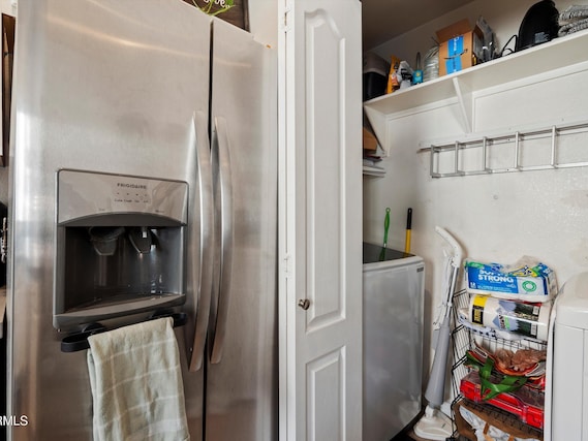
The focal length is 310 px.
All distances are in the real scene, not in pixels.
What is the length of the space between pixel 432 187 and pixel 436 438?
1.40m

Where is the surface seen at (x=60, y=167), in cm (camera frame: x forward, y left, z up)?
(66, 51, 11)

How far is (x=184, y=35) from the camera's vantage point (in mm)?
878

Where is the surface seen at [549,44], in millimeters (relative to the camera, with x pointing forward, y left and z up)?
(1351, -1073, 739)

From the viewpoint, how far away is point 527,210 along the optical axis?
165 cm

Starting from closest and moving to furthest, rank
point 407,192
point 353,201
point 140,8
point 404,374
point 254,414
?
point 140,8 → point 254,414 → point 353,201 → point 404,374 → point 407,192

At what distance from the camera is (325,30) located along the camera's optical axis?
1.17 meters

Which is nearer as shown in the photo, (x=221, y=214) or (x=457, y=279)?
(x=221, y=214)

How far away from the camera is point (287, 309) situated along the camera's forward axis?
1044 millimetres

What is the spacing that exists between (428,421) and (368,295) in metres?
0.97

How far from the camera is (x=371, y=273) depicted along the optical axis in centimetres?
144

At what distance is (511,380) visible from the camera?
140 centimetres

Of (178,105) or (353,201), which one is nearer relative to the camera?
(178,105)

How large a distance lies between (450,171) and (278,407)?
1.58 m

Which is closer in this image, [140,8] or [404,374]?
[140,8]

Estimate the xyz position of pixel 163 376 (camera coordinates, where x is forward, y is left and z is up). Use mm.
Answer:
(772, 327, -391)

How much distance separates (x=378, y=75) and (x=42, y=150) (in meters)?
1.85

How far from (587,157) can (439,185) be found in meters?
0.65

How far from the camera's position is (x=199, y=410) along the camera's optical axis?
90cm

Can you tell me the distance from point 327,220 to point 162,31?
30.7 inches

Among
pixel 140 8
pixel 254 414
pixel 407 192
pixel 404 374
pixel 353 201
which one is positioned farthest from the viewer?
pixel 407 192

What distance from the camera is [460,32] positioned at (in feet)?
5.23

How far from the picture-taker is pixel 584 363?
1000mm
